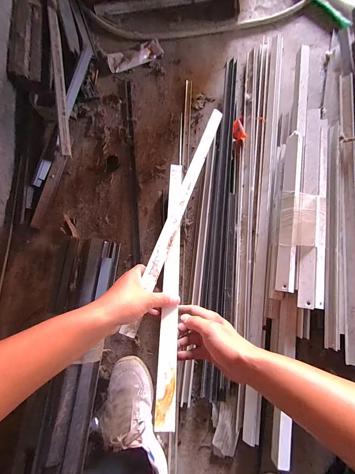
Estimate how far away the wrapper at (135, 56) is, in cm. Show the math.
Endpoints: (108, 66), (162, 49)
Actual size ≈ 19.1 cm
Size in pixels = √((162 - 108)² + (66 - 49)²) = 57 px
Focal length ≈ 220 px
Depth = focal length · actual size / size in pixels = 220 · 19.1 / 57 = 73.7 cm
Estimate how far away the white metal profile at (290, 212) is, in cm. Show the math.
Endpoints: (295, 131), (284, 292)
Actual size ≈ 35.4 cm
Size in pixels = √((295 - 284)² + (292 - 131)²) = 161 px
Depth = focal length · actual size / size in pixels = 220 · 35.4 / 161 = 48.4 cm
